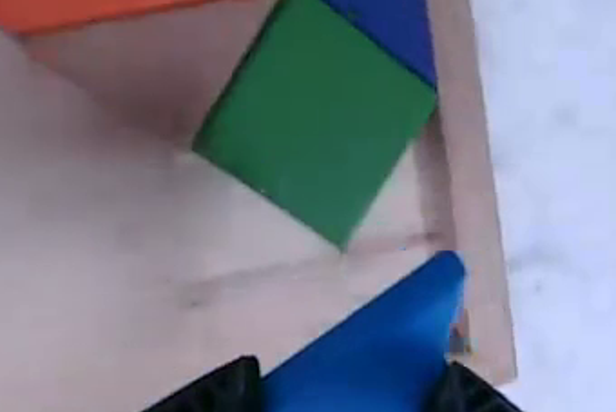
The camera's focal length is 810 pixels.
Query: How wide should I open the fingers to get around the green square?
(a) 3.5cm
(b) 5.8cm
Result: (a)
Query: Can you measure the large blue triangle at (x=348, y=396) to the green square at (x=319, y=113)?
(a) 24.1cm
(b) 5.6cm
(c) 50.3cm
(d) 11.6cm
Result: (b)
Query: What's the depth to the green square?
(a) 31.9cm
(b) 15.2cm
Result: (b)
